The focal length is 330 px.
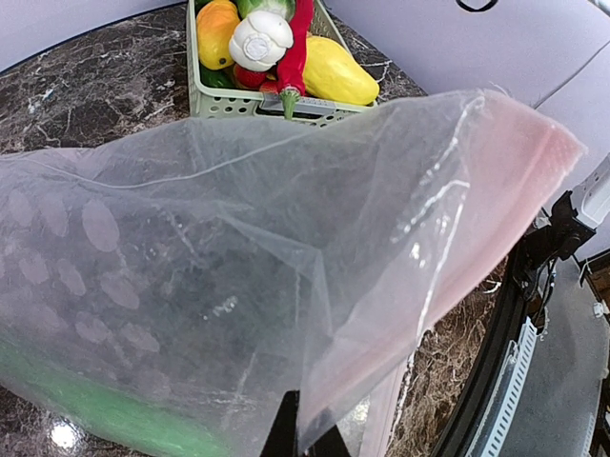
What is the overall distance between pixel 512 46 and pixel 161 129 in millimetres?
647

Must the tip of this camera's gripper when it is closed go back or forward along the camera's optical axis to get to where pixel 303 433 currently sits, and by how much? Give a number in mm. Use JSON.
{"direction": "back", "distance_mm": 25}

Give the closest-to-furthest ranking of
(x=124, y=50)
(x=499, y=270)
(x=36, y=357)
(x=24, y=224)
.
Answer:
(x=36, y=357), (x=24, y=224), (x=124, y=50), (x=499, y=270)

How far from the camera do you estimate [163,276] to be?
10.18 inches

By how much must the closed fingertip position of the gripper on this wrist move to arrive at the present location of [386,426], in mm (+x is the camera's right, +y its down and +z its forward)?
(88, 145, 190)

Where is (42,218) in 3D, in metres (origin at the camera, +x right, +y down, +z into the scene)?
(-0.236, -0.011, 0.239)

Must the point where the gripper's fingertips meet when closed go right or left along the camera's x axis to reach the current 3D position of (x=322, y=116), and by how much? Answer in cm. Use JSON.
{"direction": "right", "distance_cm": 2.5}

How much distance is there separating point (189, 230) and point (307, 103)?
0.17 m

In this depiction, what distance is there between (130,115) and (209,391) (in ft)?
0.98

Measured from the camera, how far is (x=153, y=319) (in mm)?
243

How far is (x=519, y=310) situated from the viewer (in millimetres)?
441

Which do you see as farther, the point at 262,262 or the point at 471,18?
the point at 471,18

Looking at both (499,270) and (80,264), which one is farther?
(499,270)

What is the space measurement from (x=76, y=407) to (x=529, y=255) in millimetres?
665

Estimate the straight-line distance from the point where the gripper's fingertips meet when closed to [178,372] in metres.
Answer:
0.16

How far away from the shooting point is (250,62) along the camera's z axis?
26.6 cm

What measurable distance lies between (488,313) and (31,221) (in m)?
0.56

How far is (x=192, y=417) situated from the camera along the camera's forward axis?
0.20 meters

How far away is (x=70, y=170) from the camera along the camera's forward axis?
264mm

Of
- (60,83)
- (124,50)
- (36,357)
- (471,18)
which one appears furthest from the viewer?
(471,18)

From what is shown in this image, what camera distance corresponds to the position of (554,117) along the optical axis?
1.650ft

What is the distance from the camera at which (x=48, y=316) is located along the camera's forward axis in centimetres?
20.9

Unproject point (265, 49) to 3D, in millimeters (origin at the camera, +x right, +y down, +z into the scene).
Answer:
(-27, -158, 255)

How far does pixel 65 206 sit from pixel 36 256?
0.06 m

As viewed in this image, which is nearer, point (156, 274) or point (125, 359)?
point (125, 359)

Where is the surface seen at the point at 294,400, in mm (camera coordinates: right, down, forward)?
(0, 48, 83)

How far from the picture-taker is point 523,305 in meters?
0.45
